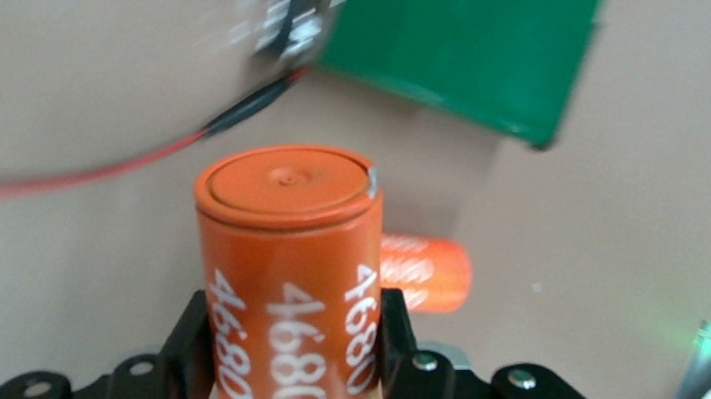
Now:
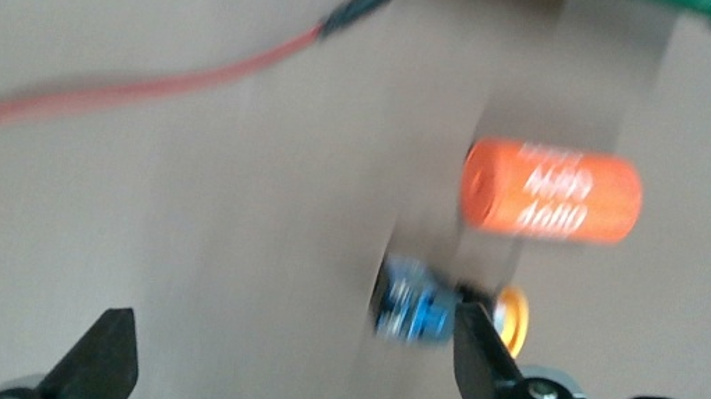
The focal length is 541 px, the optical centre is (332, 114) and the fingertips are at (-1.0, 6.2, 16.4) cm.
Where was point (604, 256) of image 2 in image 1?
[443, 323]
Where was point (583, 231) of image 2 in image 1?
[425, 306]
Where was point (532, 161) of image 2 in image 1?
[384, 252]
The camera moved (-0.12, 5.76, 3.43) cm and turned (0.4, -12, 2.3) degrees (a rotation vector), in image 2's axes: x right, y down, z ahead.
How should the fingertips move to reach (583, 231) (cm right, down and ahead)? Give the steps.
In image 1: (425, 306)
Lens distortion: small
With the camera's turn undone = (425, 306) rotated by (-0.4, 12, -2.3) degrees = (557, 316)
Parallax in y = 316 - 231 = 85 px
Pixels from centre = 316 - 114 = 202 px
Depth = (focal length * move down - pixels from centre * move ahead) / parallax = (541 * 5.76 - 202 * 3.43) / 85 = (3116.16 - 692.86) / 85 = 2423.3 / 85 = 28.5 cm
Right of the camera = (x - centre x) * depth / focal length = (583 - 332) * 28.5 / 541 = 13.2 cm
Down from the camera = (y - centre y) * depth / focal length = (231 - 114) * 28.5 / 541 = 6.2 cm
From the fingertips = (right, down, depth) - fingertips = (13.2, 6.2, 28.5) - (-1.0, 6.2, 16.4) = (14.2, 0.0, 12.1) cm
If I closed now, would that point be between the fingertips? no
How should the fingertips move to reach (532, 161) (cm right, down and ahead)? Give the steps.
In image 1: (384, 252)
Lens distortion: small
With the camera's turn undone = (384, 252) rotated by (-0.4, 12, -2.3) degrees = (509, 258)
Parallax in y = 258 - 161 = 97 px
Pixels from centre = 258 - 114 = 144 px
Depth = (focal length * move down - pixels from centre * move ahead) / parallax = (541 * 5.76 - 144 * 3.43) / 97 = (3116.16 - 493.92) / 97 = 2622.24 / 97 = 27.0 cm
Right of the camera = (x - centre x) * depth / focal length = (532 - 332) * 27.0 / 541 = 10.0 cm
Down from the camera = (y - centre y) * depth / focal length = (161 - 114) * 27.0 / 541 = 2.3 cm
From the fingertips = (right, down, depth) - fingertips = (10.0, 2.3, 27.0) - (-1.0, 6.2, 16.4) = (11.0, -3.9, 10.6) cm
If I closed now, would that point be between the fingertips? no
